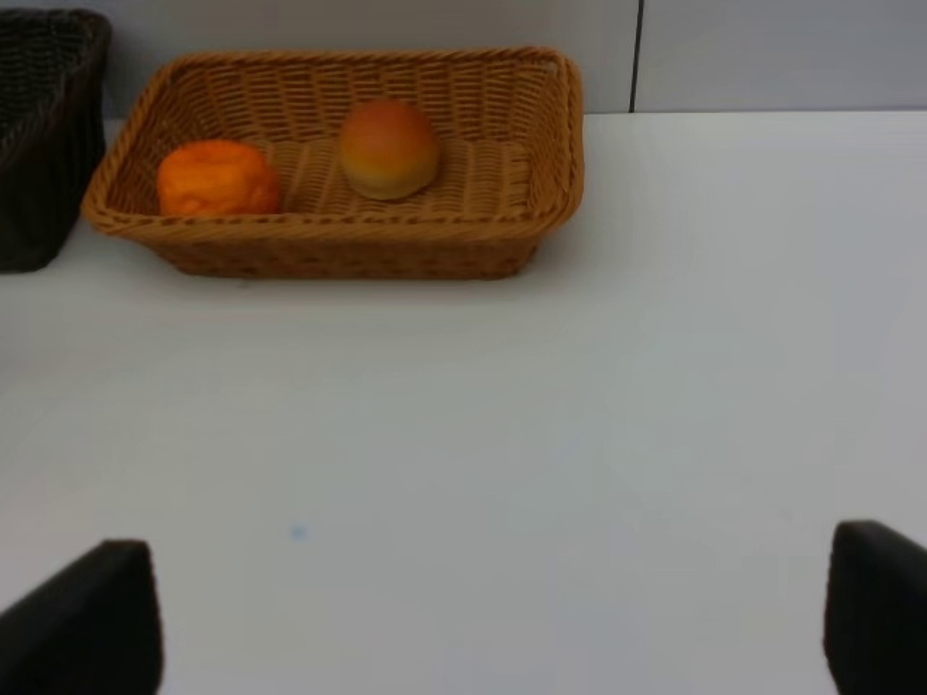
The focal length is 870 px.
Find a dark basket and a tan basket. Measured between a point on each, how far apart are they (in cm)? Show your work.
Dark basket: pixel (52, 49), depth ≈ 61.3 cm
Tan basket: pixel (503, 107), depth ≈ 61.7 cm
Difference across the image ≈ 31.6 cm
Depth difference = 61.7 − 61.3 = 0.4 cm
Total distance = √(difference across the image² + depth difference²) = √(31.6² + 0.4²) = 31.6 cm
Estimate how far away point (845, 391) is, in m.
0.46
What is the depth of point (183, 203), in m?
0.51
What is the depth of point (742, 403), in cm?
46.4
